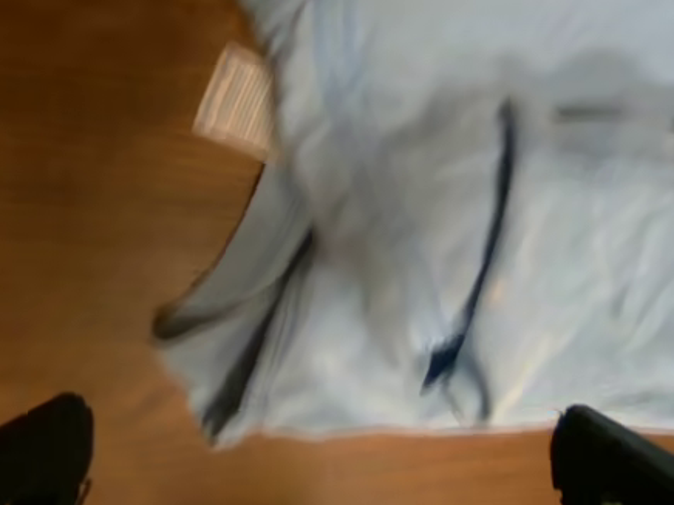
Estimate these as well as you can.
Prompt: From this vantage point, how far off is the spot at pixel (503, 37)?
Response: 15.3 centimeters

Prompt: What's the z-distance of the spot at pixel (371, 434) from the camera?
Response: 23.3 centimeters

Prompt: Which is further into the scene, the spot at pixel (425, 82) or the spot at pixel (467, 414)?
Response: the spot at pixel (467, 414)

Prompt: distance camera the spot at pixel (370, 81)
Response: 15.5 centimeters

